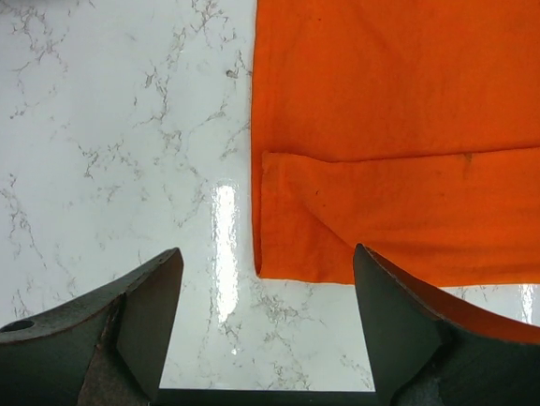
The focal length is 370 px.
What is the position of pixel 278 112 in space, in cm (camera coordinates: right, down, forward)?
(0.7, -7.7, 31.5)

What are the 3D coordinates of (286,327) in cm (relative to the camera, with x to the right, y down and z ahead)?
(1.5, 11.1, 32.4)

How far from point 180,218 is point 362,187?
0.160m

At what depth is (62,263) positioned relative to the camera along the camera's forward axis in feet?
1.082

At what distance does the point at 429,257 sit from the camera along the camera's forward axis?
312mm

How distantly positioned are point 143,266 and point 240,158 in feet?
0.695

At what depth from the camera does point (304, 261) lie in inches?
12.39

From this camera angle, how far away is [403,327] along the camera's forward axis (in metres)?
0.093

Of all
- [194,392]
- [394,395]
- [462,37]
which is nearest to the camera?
[394,395]

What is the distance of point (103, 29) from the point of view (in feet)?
1.051

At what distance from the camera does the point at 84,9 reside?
1.051 feet

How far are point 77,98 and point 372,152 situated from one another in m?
0.262

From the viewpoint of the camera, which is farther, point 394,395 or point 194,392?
point 194,392

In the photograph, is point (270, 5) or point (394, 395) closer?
point (394, 395)

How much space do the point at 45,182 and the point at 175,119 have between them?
5.18 inches

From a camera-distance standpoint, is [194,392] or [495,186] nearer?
[495,186]

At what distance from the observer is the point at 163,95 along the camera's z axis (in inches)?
12.61

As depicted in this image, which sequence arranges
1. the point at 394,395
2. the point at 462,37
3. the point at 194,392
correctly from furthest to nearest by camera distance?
the point at 194,392, the point at 462,37, the point at 394,395

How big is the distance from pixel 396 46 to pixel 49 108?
30.7cm

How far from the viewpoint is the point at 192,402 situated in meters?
0.333

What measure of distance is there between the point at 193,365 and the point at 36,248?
0.178 meters

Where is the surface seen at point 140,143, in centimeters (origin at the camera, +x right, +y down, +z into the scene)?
(-11.3, -5.2, 32.3)

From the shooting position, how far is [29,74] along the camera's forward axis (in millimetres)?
325
